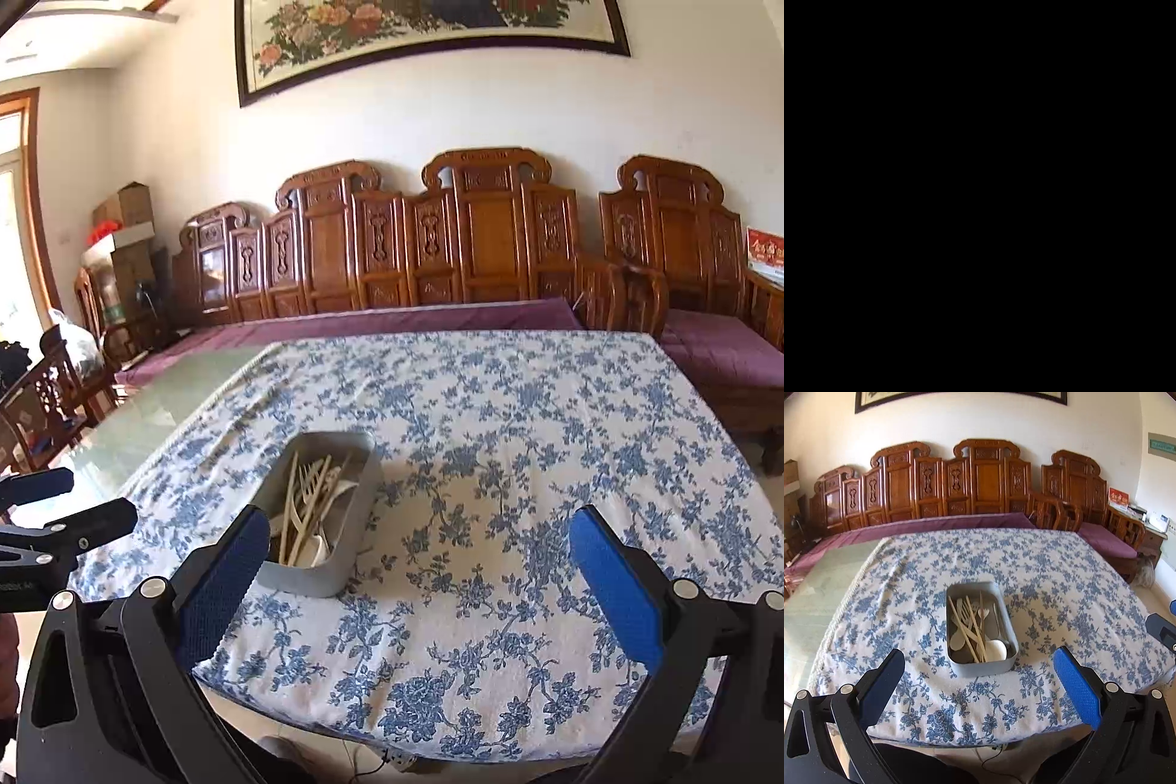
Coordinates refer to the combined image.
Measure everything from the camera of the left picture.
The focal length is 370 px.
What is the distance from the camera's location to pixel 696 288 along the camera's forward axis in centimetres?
110.7

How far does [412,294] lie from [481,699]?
1458 millimetres

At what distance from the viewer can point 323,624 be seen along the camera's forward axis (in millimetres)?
298

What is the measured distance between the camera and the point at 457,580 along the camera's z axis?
1.057 ft

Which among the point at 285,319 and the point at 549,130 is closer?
the point at 549,130

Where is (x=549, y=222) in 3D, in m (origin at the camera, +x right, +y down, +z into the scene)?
(0.611, -0.677, 1.263)

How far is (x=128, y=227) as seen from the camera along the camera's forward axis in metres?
1.647

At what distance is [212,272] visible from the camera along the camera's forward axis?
70.92 inches

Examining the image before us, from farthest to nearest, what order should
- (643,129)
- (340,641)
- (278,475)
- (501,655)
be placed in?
(643,129) → (278,475) → (340,641) → (501,655)

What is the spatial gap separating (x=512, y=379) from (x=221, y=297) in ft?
5.614

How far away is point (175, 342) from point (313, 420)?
60.40 inches

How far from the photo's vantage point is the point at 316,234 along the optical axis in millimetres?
1569

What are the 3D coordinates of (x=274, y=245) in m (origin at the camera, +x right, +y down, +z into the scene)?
(-0.576, -0.712, 1.645)

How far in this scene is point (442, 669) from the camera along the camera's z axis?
24.3 cm

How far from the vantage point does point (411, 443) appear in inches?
20.80

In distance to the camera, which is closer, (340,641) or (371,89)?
(340,641)

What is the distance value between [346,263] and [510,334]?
3.213 ft
